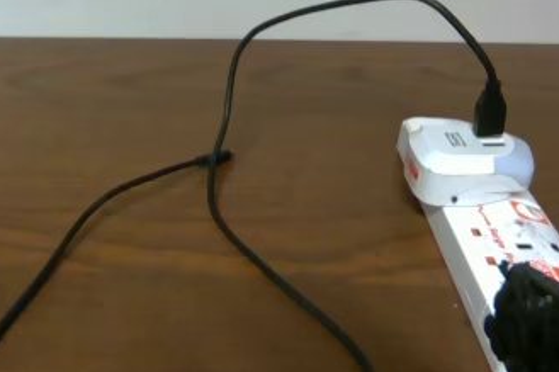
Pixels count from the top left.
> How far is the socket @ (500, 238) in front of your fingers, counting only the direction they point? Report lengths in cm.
Close to 17.4 cm.
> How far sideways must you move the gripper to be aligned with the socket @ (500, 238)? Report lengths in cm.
Close to 15.7 cm right.
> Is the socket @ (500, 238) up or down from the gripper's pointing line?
Shift down.
